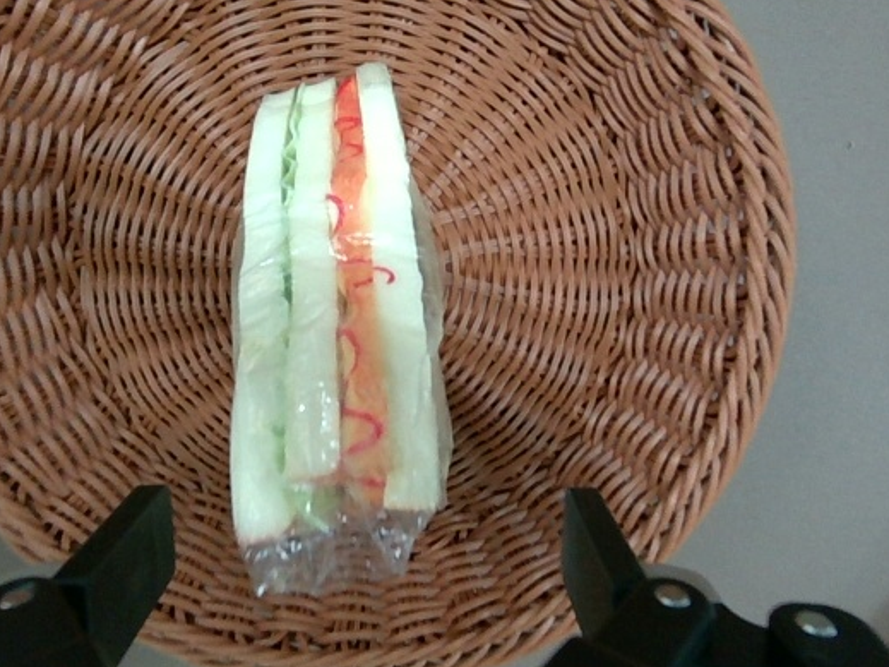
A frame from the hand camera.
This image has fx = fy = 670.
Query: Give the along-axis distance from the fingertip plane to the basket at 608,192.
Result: Roughly 0.100 metres.
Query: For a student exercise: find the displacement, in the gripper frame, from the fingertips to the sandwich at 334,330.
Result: Left 0.010 metres / up 0.040 metres / forward 0.011 metres.
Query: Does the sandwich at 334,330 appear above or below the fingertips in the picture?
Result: Above.
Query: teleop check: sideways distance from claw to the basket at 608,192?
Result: Right 0.083 metres.
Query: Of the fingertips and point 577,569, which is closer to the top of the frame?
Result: The fingertips.
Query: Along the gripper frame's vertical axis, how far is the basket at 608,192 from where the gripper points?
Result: Up 0.072 metres.
